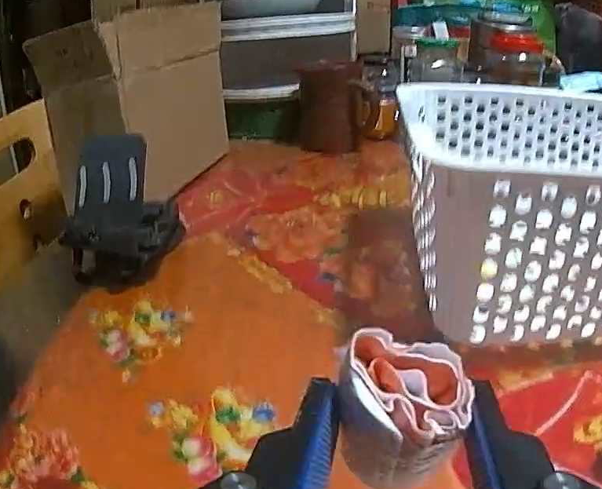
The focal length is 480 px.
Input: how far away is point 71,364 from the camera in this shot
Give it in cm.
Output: It's about 28.9 centimetres away.
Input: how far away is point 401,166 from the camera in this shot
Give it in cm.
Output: It's about 54.7 centimetres away.
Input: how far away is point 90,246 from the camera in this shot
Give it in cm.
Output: It's about 35.3 centimetres away.
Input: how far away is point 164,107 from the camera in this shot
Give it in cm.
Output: It's about 47.2 centimetres away.
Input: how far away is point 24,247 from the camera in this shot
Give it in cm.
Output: It's about 57.4 centimetres away.
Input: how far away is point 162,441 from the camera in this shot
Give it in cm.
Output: It's about 23.3 centimetres away.
